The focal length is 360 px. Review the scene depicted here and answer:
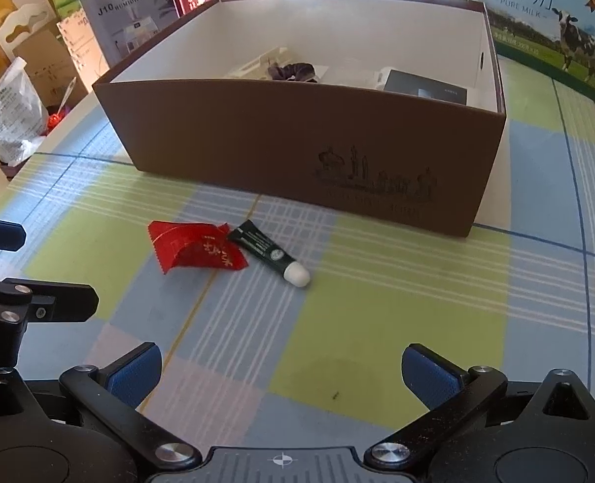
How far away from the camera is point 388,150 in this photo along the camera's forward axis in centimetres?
23.7

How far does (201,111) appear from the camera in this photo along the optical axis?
270 millimetres

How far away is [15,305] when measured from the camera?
0.110 metres

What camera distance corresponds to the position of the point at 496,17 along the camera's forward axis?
1.371ft

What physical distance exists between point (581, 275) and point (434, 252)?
0.137 m

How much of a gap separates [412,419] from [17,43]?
1.697m

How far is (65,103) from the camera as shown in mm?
1054

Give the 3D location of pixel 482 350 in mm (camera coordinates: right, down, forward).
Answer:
(127, 73, 222)

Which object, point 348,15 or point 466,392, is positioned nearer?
point 466,392

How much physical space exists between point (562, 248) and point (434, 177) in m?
0.144

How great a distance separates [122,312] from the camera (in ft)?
0.904

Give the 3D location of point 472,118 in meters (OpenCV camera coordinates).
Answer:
(0.103, -0.073, 0.191)

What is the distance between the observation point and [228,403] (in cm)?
22.2

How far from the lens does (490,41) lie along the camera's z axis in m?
0.257

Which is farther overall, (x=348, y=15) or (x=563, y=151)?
(x=348, y=15)

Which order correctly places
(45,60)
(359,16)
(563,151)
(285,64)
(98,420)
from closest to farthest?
(98,420) → (563,151) → (359,16) → (285,64) → (45,60)

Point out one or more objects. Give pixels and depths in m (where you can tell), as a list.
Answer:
- white cap (297, 274): 0.263 m
- milk carton box (564, 11)
- red foil packet (195, 251): 0.268 m
- brown box (308, 139): 0.256 m

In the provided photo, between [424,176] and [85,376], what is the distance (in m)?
0.232
